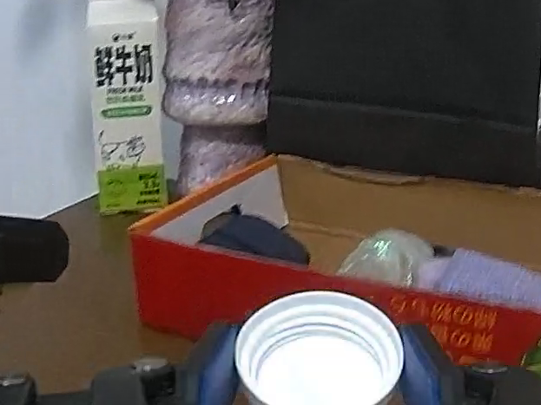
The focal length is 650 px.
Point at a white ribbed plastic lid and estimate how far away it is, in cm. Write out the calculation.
Position in the image: (319, 359)
Opposite edges: (246, 393), (402, 340)
Size in the image = sqrt((402 - 246)^2 + (393 - 340)^2) = 165 px
Real size: about 3.5 cm
Distance = focal length * real size / size in the image = 650 * 3.5 / 165 = 13.8 cm
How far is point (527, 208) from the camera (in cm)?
53.6
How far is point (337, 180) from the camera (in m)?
0.596
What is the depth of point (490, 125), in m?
0.540
